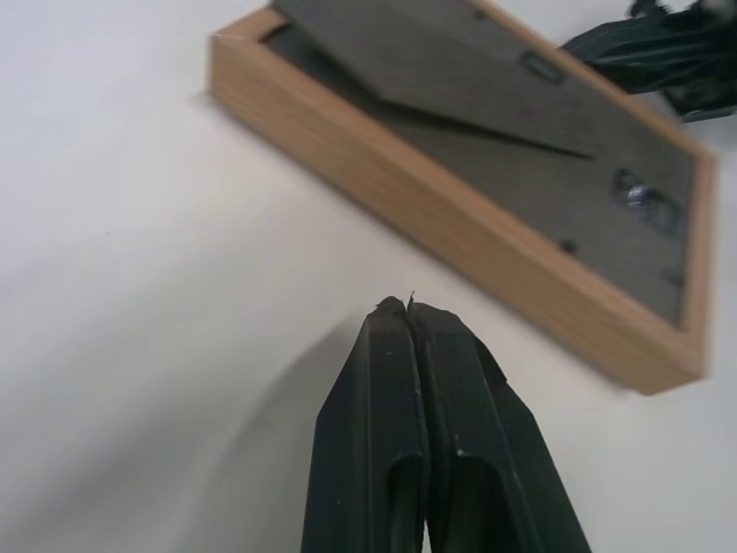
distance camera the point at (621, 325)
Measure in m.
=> 0.123 m
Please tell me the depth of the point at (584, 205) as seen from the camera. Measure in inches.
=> 5.5 in
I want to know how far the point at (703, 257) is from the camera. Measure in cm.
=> 15.1 cm
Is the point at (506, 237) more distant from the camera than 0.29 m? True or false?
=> False
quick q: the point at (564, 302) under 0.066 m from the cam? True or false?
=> False
